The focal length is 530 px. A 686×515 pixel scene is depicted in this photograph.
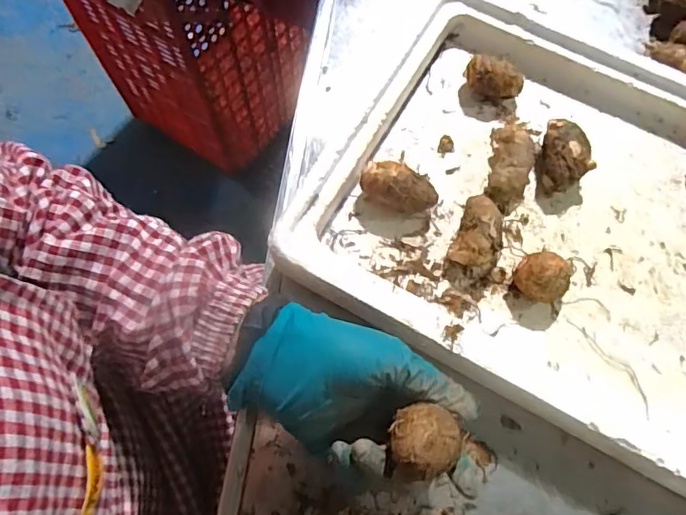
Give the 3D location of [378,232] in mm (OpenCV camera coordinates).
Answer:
(27, -19, 409)

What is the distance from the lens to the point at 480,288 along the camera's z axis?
394mm

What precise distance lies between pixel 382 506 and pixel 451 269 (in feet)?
0.565

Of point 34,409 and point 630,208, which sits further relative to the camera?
point 630,208

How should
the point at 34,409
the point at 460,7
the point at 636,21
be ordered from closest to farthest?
the point at 34,409 < the point at 460,7 < the point at 636,21

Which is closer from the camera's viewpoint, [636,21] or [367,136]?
[367,136]

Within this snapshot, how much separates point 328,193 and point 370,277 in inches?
2.86

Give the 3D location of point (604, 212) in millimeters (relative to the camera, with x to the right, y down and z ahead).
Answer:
(205, -36, 419)

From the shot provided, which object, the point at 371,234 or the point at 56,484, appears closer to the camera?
the point at 56,484

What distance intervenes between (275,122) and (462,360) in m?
1.080

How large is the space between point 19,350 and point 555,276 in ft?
1.038

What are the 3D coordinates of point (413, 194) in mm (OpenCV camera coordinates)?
(52, -46, 389)

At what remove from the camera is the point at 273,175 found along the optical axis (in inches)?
54.04

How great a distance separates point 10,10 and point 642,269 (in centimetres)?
186.2

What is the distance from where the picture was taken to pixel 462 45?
479mm

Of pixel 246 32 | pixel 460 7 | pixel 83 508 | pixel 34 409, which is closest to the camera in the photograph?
pixel 34 409

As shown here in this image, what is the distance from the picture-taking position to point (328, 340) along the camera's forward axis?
0.977 feet

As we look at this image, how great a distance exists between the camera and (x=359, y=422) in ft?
0.999

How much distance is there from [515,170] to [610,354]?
0.489 ft

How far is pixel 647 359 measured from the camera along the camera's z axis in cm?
37.6

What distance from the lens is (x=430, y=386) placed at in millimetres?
293

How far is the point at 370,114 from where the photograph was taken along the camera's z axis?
41.9cm

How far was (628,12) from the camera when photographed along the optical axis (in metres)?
0.521
